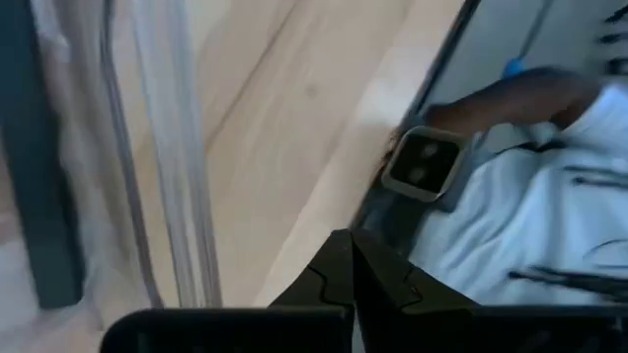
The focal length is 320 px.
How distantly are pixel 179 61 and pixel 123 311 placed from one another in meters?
0.105

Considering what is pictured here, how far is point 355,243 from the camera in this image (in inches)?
3.55

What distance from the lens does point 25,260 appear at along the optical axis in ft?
0.362

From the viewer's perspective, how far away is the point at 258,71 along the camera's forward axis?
0.441ft

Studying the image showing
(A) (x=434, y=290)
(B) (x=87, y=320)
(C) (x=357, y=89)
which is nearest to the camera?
(A) (x=434, y=290)

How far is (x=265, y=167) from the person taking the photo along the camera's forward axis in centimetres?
14.9

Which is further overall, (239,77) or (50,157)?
(239,77)

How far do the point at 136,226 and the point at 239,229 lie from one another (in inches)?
1.71

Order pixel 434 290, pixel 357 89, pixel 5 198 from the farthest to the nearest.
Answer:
pixel 357 89 → pixel 5 198 → pixel 434 290

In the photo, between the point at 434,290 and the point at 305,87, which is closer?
the point at 434,290

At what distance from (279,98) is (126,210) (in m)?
0.077

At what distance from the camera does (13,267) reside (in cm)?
10.9

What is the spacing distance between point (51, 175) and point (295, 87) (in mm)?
97

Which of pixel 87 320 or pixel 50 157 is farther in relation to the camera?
pixel 87 320

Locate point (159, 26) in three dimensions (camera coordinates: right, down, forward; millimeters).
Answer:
(-54, -52, 112)

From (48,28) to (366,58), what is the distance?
0.126m

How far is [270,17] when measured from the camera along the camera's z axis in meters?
0.131

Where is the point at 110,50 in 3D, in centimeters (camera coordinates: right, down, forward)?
(-6.8, -4.2, 10.6)

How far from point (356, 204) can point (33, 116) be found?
0.149 meters

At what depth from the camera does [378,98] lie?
0.570ft

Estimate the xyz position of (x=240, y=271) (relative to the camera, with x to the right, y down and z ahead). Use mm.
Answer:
(-37, 47, 159)

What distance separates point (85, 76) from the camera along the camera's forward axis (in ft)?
0.344

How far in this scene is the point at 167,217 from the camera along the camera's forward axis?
5.19 inches
